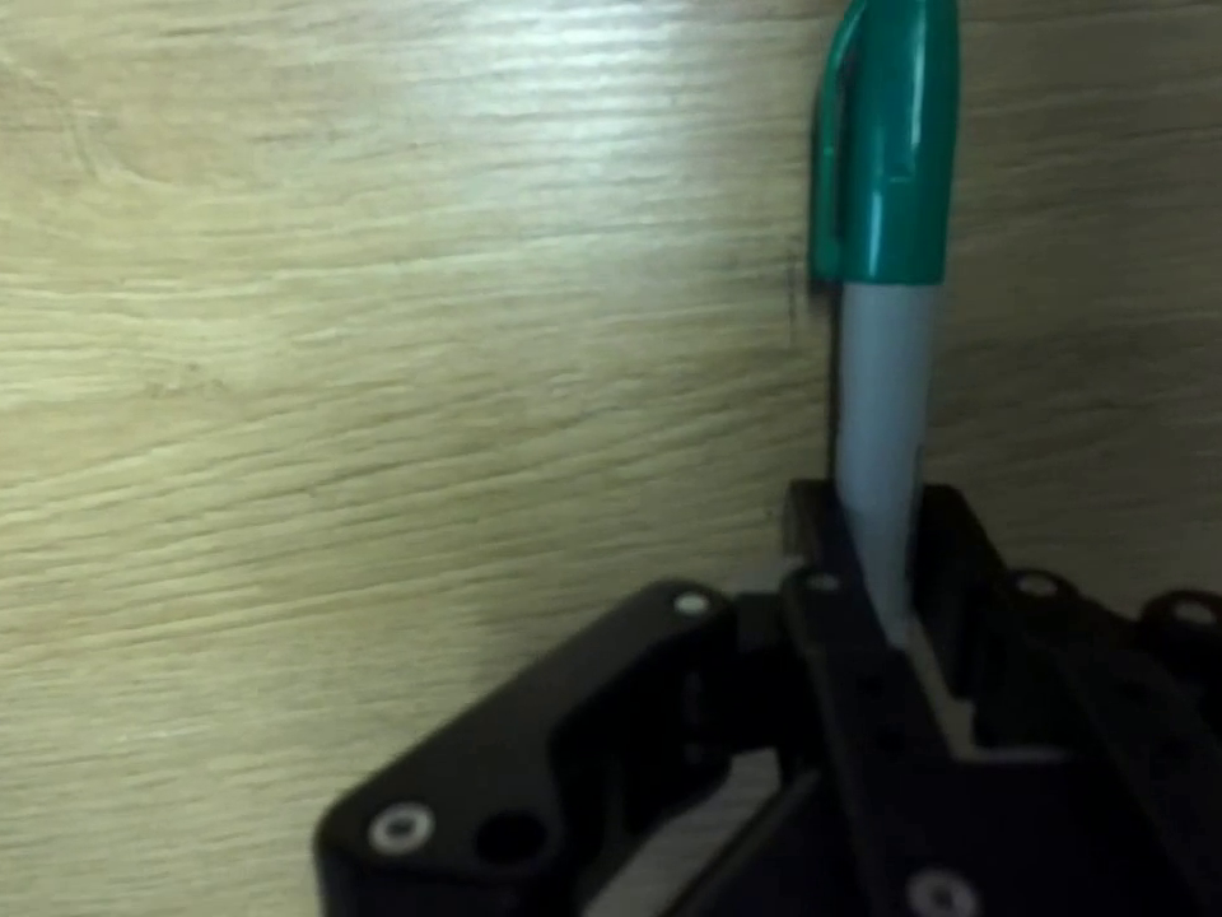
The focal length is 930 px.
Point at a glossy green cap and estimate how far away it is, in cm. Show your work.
Position in the image: (898, 153)
Endpoints: (815, 137), (955, 144)
Span in the image = sqrt((955 - 815)**2 + (144 - 137)**2) = 140 px
Physical span ~ 2.3 cm
Distance = focal length * physical span / span in the image = 930 * 2.3 / 140 = 15.3 cm
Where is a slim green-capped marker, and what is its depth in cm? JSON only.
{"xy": [889, 333], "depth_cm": 15.1}
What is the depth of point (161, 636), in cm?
18.7
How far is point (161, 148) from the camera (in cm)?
16.6
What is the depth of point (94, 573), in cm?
18.3
